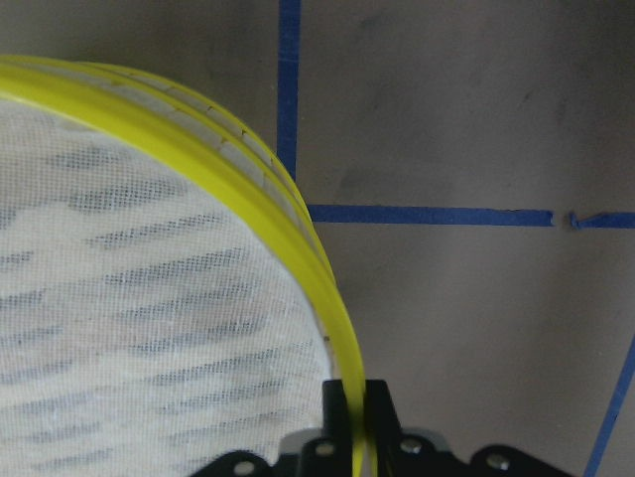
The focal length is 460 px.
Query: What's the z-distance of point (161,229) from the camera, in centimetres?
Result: 17.0 cm
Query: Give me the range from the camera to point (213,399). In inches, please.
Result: 7.7 in
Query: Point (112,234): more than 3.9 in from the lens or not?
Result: yes
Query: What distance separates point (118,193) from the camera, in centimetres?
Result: 16.2 cm
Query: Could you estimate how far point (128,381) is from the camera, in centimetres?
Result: 19.3 cm
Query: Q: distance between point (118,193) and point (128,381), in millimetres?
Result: 83 mm
